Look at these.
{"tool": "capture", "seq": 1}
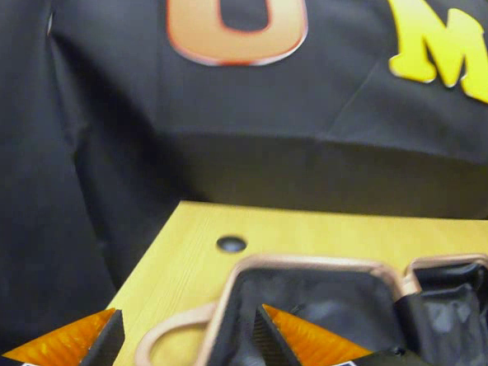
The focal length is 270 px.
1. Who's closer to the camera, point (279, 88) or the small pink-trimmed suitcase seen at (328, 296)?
small pink-trimmed suitcase seen at (328, 296)
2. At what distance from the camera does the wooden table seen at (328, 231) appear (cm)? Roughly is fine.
46
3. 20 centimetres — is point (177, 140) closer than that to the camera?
no
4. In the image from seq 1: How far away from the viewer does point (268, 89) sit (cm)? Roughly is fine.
44
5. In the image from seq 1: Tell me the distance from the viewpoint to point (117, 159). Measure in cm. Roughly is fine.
51
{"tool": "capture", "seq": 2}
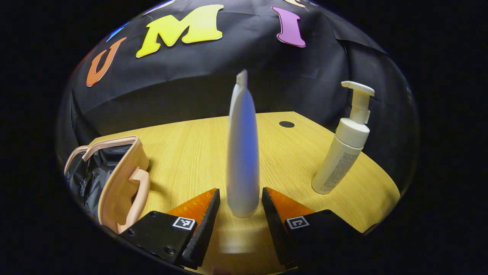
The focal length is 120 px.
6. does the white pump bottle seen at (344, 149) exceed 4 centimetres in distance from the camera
yes
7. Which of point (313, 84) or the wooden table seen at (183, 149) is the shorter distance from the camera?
wooden table seen at (183, 149)
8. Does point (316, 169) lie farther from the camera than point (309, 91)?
no
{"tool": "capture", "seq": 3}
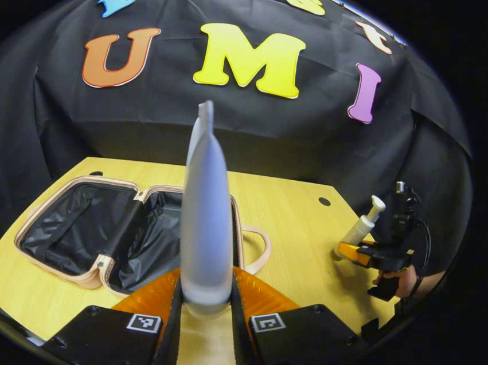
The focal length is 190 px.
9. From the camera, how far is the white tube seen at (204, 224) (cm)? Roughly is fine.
9
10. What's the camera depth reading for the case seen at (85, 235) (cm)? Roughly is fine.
23
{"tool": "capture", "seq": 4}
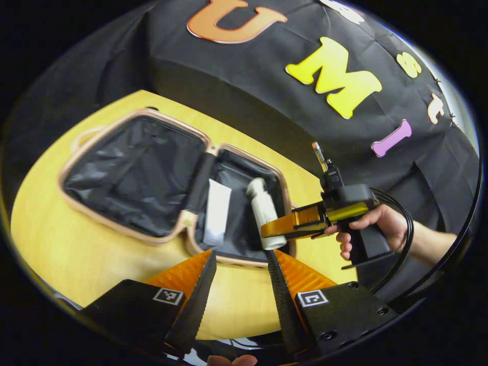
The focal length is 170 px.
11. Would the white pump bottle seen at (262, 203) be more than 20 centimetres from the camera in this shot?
yes
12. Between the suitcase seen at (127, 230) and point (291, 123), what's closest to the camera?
suitcase seen at (127, 230)
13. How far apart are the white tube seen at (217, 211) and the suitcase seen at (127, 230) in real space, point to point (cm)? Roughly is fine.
18
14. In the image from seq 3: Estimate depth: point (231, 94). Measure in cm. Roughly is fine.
49
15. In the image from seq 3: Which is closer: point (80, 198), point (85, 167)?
point (80, 198)
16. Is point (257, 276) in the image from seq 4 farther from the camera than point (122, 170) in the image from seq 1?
no
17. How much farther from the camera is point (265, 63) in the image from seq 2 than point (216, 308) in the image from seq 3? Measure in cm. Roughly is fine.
25
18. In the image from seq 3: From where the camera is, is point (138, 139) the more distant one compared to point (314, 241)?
yes
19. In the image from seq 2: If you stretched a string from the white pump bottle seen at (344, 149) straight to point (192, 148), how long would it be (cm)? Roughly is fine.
26
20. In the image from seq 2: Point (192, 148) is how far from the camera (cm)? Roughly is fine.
24
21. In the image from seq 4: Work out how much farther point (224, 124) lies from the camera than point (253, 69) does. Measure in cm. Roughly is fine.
18
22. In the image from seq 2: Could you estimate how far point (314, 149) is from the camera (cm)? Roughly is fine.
24
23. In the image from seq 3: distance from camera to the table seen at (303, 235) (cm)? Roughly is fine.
44
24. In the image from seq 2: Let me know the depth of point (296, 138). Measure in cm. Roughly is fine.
27
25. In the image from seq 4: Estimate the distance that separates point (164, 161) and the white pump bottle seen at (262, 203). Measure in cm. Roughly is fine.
24
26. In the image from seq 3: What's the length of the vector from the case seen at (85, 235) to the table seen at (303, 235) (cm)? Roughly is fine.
50
